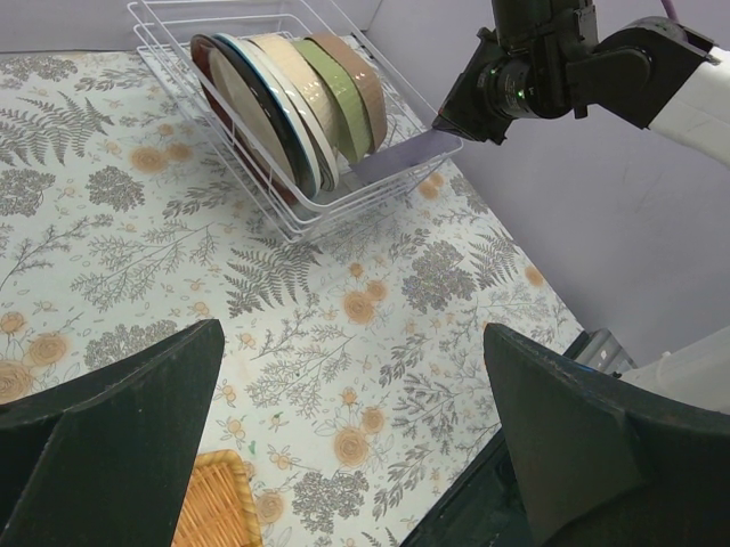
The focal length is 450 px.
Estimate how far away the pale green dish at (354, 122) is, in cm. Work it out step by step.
Physical size: about 13.6 cm
Edge pixels: (314, 42), (364, 155)
Apparent size = sqrt((364 - 314)^2 + (155 - 42)^2) = 124 px
Distance from the camera = focal length * physical size / apparent size = 450 * 13.6 / 124 = 49.4 cm
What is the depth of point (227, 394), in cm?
45.2
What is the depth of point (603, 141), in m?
0.674
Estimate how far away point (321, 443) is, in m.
0.472
